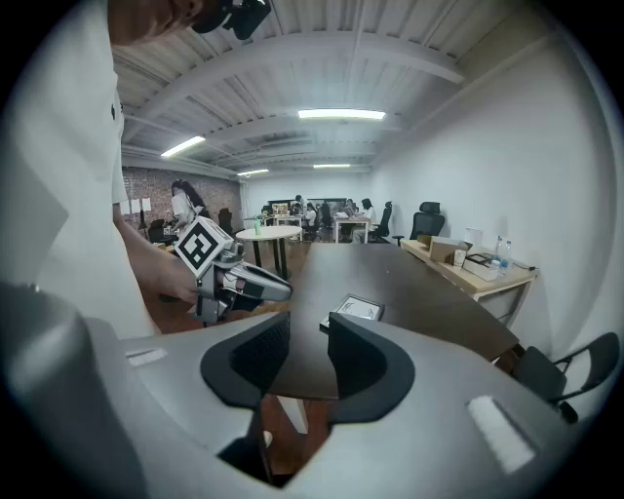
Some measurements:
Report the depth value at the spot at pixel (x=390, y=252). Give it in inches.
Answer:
Somewhere near 39.9 in.
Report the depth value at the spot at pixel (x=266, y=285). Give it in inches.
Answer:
Somewhere near 8.3 in.
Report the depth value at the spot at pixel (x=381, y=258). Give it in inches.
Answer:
Somewhere near 35.7 in.
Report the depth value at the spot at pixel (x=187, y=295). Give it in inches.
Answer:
Somewhere near 7.4 in.
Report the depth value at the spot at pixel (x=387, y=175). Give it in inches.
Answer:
Somewhere near 120.7 in.
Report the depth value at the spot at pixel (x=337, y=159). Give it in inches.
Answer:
Somewhere near 165.4 in.
